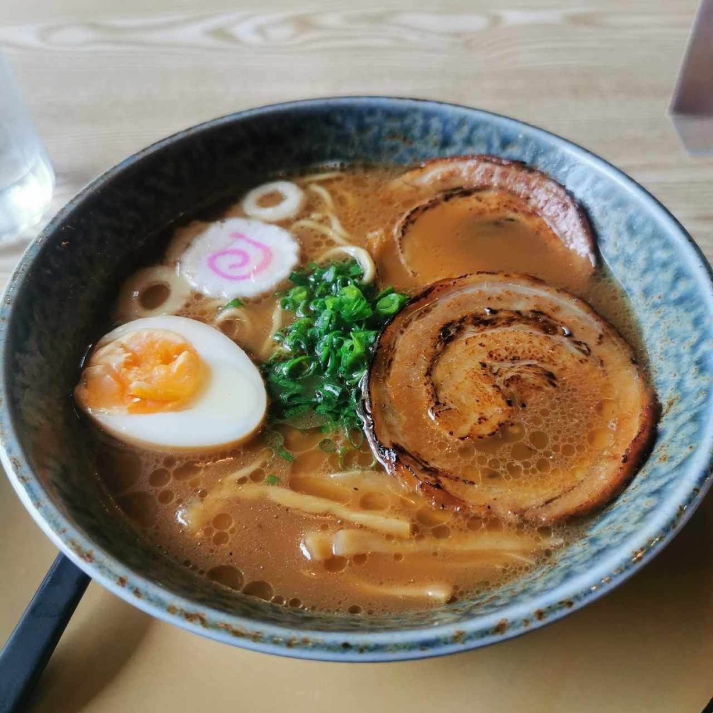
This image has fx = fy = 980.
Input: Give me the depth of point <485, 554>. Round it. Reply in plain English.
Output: The picture puts point <485, 554> at a depth of 25 centimeters.
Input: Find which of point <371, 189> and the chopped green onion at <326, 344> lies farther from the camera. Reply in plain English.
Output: Ranking point <371, 189> and the chopped green onion at <326, 344> by depth, the farther comes out as point <371, 189>.
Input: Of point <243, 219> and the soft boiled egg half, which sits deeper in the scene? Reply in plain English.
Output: Comparing how far point <243, 219> and the soft boiled egg half are from the camera, the farther is point <243, 219>.
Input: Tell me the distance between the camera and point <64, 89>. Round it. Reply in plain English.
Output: The distance between the camera and point <64, 89> comes out to 41 centimeters.
